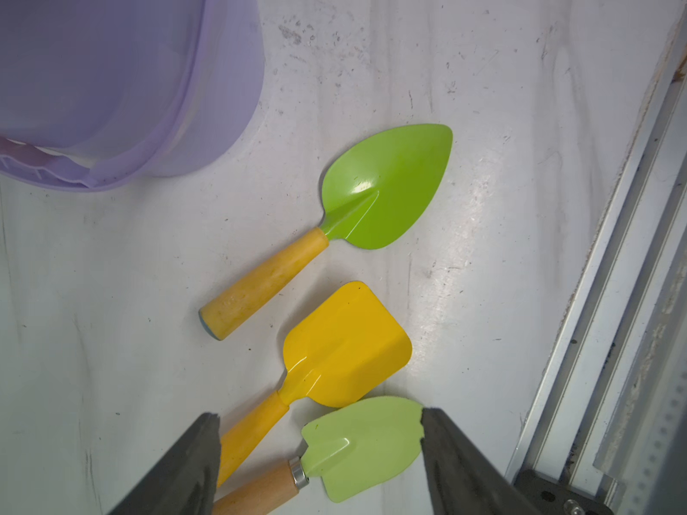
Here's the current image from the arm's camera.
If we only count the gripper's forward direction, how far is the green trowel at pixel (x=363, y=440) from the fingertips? About 7.6 cm, forward only.
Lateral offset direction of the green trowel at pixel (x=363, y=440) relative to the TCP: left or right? Confirmed: right.
